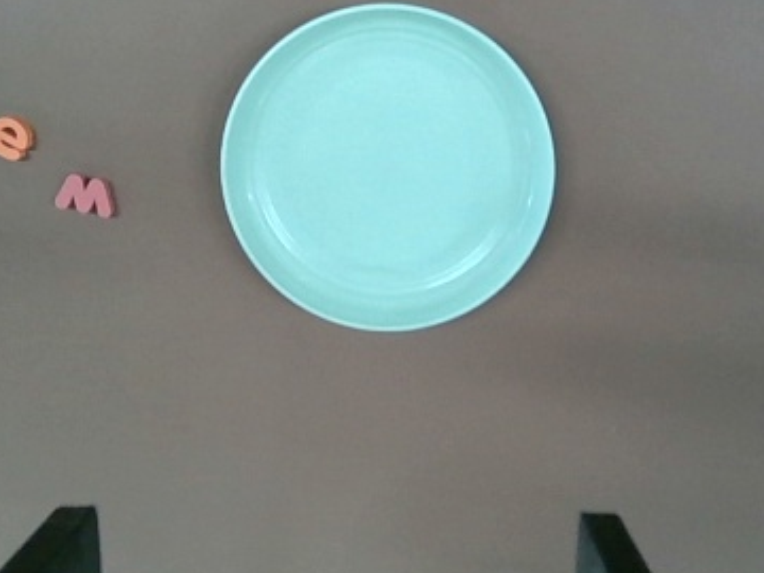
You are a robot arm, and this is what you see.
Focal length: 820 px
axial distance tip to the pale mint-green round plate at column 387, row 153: 353 mm
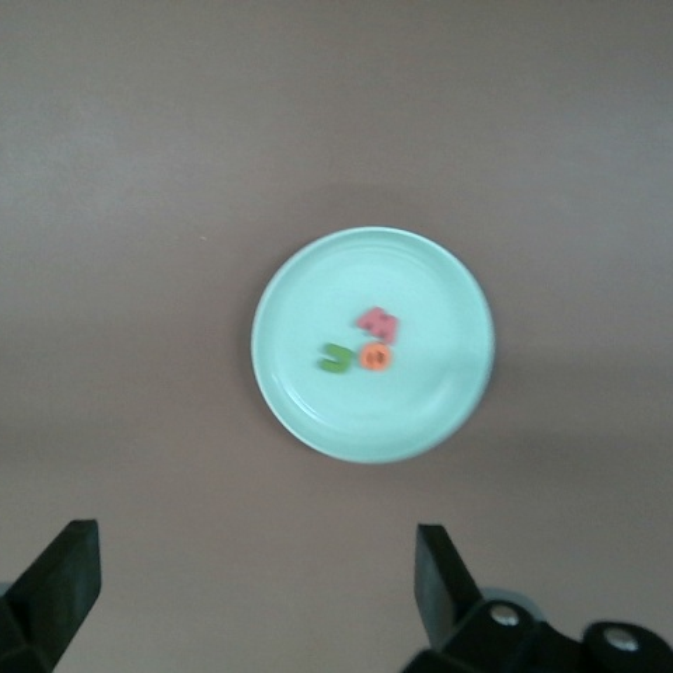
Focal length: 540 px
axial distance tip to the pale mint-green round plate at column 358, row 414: 313 mm
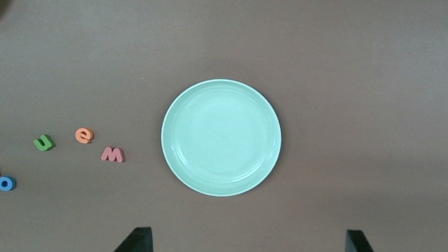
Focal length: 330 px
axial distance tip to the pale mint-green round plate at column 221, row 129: 405 mm
